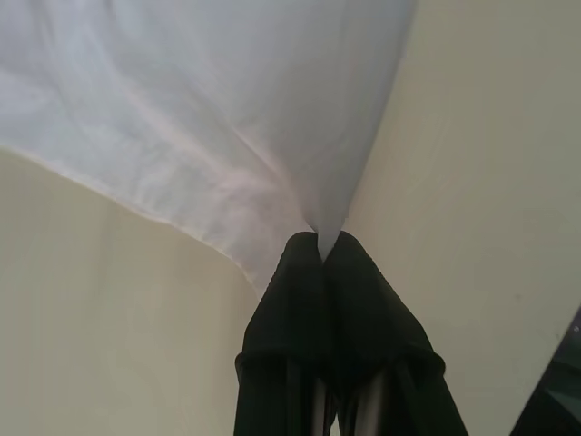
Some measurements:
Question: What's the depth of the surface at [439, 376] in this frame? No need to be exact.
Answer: 0.06 meters, roughly.

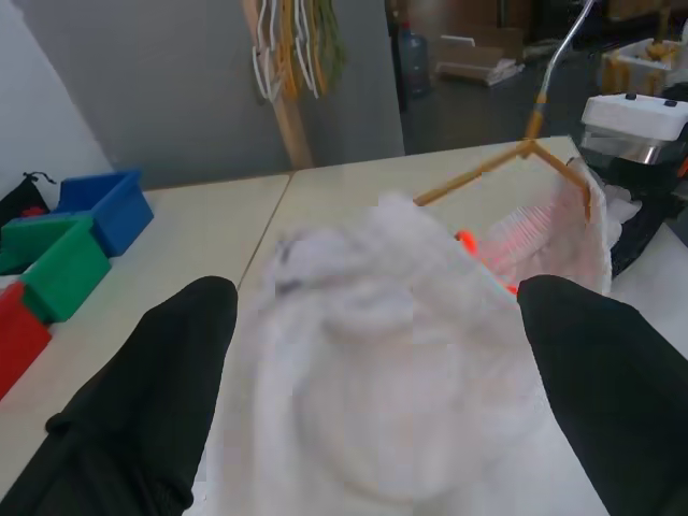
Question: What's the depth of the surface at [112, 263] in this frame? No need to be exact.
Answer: 0.58 meters, roughly.

